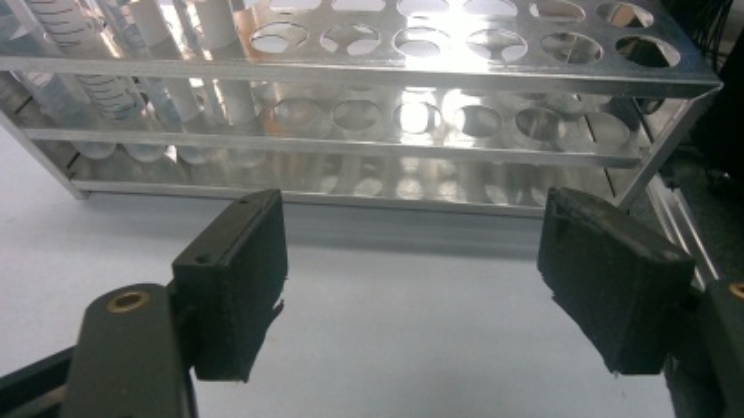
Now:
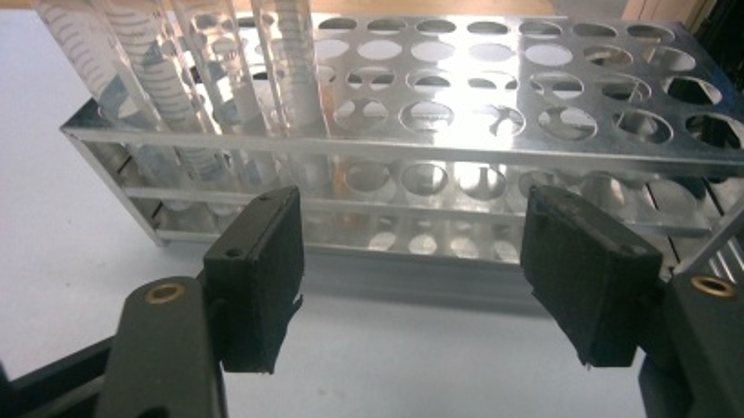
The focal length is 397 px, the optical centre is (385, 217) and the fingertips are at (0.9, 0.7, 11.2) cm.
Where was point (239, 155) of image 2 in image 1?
[151, 85]
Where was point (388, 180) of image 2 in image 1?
[323, 110]
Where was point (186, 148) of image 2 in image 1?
[87, 76]
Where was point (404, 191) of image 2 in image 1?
[341, 124]
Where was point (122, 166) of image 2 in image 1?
[22, 105]
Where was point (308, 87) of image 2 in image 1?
[221, 4]
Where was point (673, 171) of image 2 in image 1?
[603, 91]
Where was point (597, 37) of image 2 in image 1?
out of view
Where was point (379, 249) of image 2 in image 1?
[320, 192]
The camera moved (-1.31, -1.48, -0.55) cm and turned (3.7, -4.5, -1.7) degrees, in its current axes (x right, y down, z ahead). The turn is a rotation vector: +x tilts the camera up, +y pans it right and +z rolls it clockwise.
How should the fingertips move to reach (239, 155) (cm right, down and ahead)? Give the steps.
Match in image 1: (151, 85)
Lens distortion: small
With the camera's turn undone = (151, 85) rotated by (-3.7, 4.5, 1.7) degrees = (198, 112)
Disparity in y = 112 − 155 = -43 px
Pixels from centre = 112 − 217 = -105 px
Depth = (focal length × move down − pixels from centre × move ahead) / disparity = (397 × (-1.48) − (-105) × (-0.55)) / (-43) = (-587.56 − 57.75) / (-43) = -645.31 / (-43) = 15.0 cm
Right of the camera = (x − centre x) × depth / focal length = (239 − 385) × 15.0 / 397 = -5.5 cm
Down from the camera = (y − centre y) × depth / focal length = (155 − 217) × 15.0 / 397 = -2.3 cm
From the fingertips = (right, down, depth) − fingertips = (-5.5, -2.3, 15.0) − (0.9, 0.7, 11.2) = (-6.4, -3.0, 3.8) cm
Between the fingers? no
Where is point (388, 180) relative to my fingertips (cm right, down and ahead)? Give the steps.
Match in image 1: (323, 110)
Lens distortion: small
With the camera's turn undone = (323, 110) rotated by (-3.7, 4.5, 1.7) degrees = (358, 137)
Disparity in y = 137 − 180 = -43 px
Pixels from centre = 137 − 217 = -80 px
Depth = (focal length × move down − pixels from centre × move ahead) / disparity = (397 × (-1.48) − (-80) × (-0.55)) / (-43) = (-587.56 − 44) / (-43) = -631.56 / (-43) = 14.7 cm
Right of the camera = (x − centre x) × depth / focal length = (388 − 385) × 14.7 / 397 = 0.1 cm
Down from the camera = (y − centre y) × depth / focal length = (180 − 217) × 14.7 / 397 = -1.4 cm
From the fingertips = (right, down, depth) − fingertips = (0.1, -1.4, 14.7) − (0.9, 0.7, 11.2) = (-0.8, -2.1, 3.5) cm
Between the fingers? no
